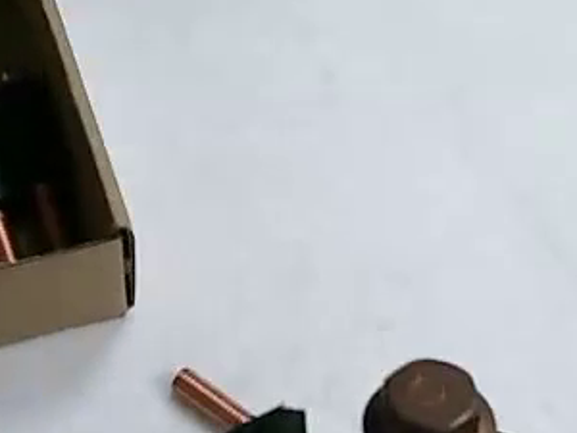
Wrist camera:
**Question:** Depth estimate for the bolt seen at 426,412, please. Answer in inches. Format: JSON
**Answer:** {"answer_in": 5.1}

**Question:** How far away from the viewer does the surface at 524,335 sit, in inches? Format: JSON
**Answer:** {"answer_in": 12.3}

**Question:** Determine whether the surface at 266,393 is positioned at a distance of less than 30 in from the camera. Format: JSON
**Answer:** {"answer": true}

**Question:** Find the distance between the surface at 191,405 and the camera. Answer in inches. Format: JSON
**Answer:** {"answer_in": 11.0}

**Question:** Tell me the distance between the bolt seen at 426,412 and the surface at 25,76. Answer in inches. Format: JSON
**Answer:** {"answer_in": 8.9}

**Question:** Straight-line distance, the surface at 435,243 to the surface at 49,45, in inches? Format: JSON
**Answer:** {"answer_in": 5.9}

